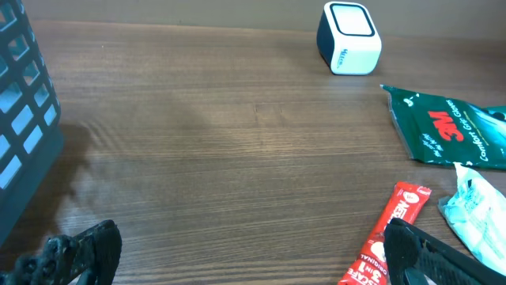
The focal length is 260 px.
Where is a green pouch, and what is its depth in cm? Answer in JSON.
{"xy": [452, 131], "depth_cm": 35.2}
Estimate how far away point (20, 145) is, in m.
0.206
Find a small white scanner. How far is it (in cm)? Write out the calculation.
Pixel: (349, 40)
Opposite edges: (317, 38), (379, 38)
Size in pixels = 379 − 317 = 62 px
Actual size ≈ 11.3 cm
Distance = focal length × actual size ÷ size in pixels = 260 × 11.3 ÷ 62 = 47.4 cm
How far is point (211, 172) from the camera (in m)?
0.281
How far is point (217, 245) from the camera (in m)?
0.225
